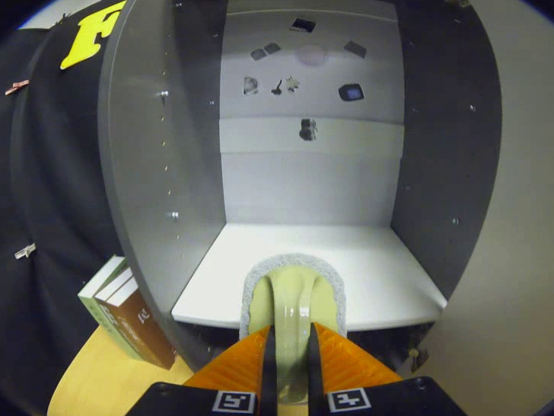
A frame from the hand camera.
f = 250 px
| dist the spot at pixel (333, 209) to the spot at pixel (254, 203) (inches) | 6.3 |
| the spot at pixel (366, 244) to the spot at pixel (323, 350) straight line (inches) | 13.6 |
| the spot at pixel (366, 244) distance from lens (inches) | 16.7 |
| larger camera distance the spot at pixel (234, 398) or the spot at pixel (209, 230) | spot at pixel (209, 230) |
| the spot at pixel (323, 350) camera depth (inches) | 4.3 |
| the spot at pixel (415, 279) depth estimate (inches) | 12.1 |
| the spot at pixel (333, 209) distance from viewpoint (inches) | 19.5 |
